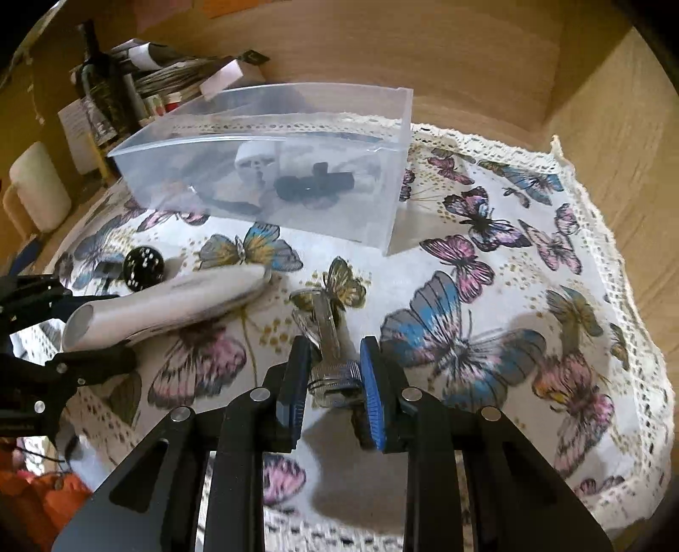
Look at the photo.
what depth is the spot at [526, 153] at
237 mm.
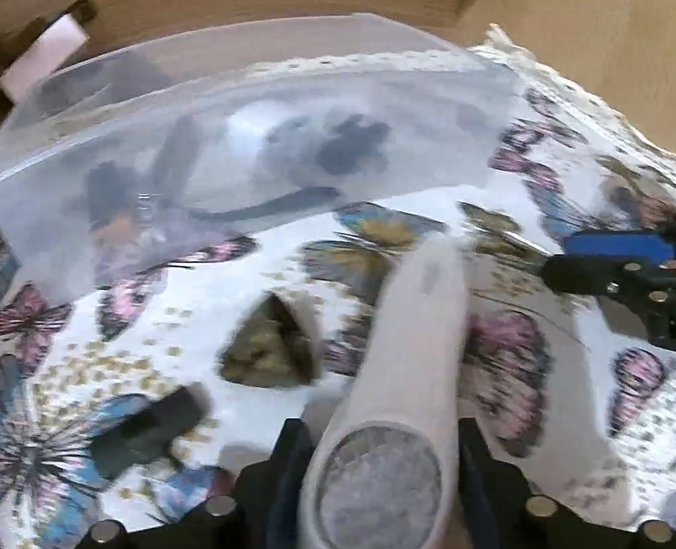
what depth is the spot at [231, 519] at
69 mm.
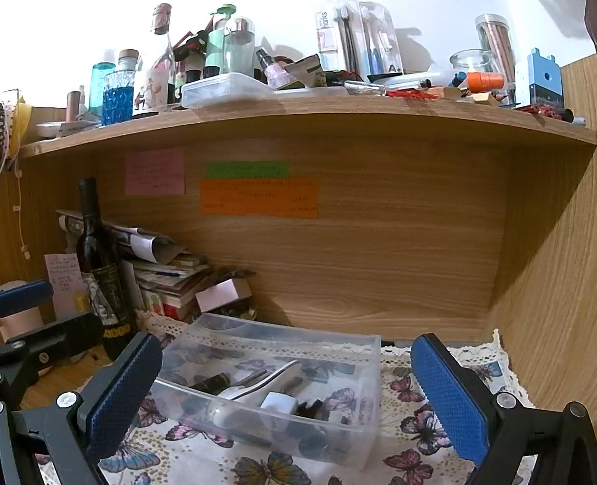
what depth is the spot at [246, 269] at
516 mm.
